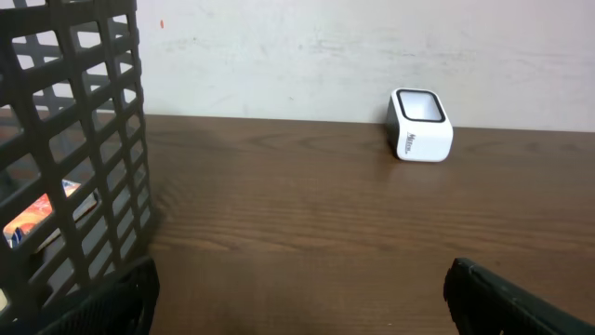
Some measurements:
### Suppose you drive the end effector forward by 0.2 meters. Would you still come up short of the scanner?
Yes

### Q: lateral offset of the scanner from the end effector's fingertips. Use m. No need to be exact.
0.19 meters right

